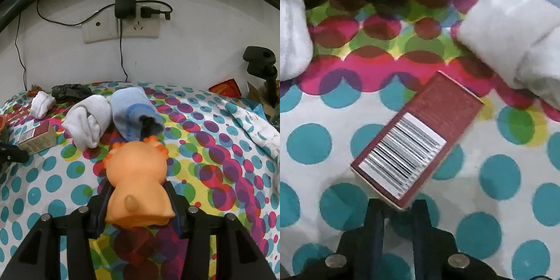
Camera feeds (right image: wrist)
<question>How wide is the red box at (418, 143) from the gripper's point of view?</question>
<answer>approximately 2.8 cm</answer>
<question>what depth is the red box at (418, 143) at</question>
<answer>approximately 11.3 cm</answer>
